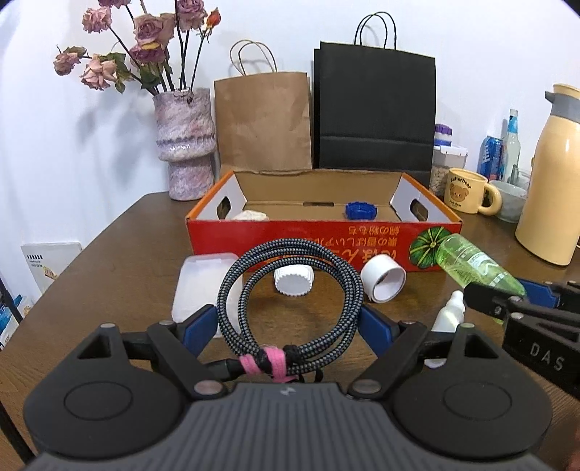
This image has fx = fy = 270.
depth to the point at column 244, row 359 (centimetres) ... 11
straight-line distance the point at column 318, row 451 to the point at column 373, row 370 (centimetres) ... 3
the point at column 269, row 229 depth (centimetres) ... 29
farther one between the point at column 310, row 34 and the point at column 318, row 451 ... point at column 310, row 34
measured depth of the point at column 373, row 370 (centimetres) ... 7
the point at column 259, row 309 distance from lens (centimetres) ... 26
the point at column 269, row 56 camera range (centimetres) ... 51
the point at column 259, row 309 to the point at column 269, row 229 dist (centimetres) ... 9
